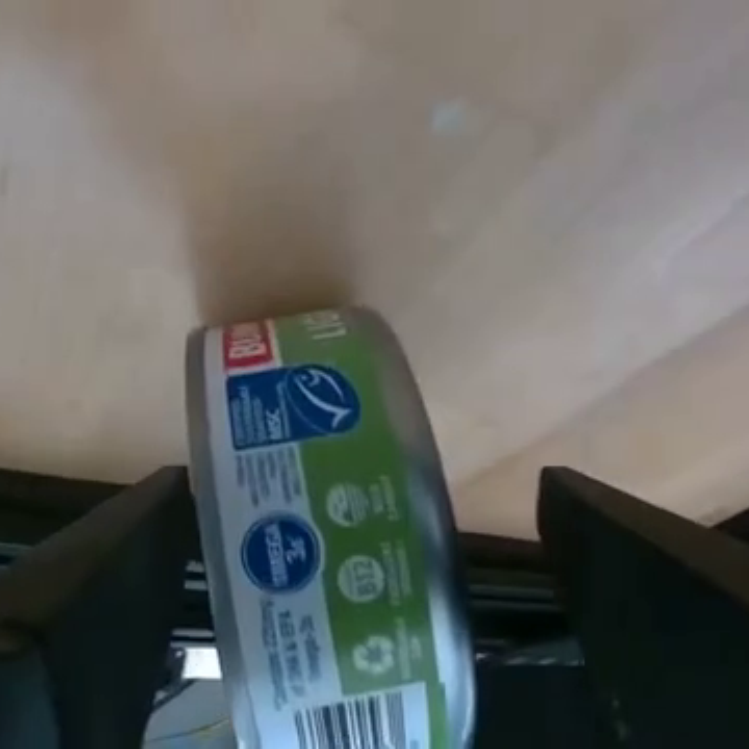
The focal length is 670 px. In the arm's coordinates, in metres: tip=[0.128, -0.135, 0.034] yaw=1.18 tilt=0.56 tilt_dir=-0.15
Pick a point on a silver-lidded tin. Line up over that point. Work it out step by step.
Silver-lidded tin: at (325, 510)
Where the gripper would land: (364, 494)
Offset right in the picture ≈ -0.009 m
Offset up in the picture ≈ 0.014 m (measured parallel to the ground, though from here the point appears below the landing spot)
Picture right, in the arm's axes = (cos(yaw), sin(yaw)) = (cos(1.18), sin(1.18)) = (0.381, 0.925)
Picture up, in the arm's axes = (-sin(yaw), cos(yaw)) = (-0.925, 0.381)
Move = offset right × picture right + offset up × picture up = -0.009 × (0.381, 0.925) + 0.014 × (-0.925, 0.381) = (-0.016, -0.003) m
Target = tip + move = (0.128, -0.135) + (-0.016, -0.003) = (0.112, -0.138) m
Length of the move = √((-0.016)² + (-0.003)²) = 0.016 m
Lined up already (within 0.02 m)? 0.016 < 0.02, so yes
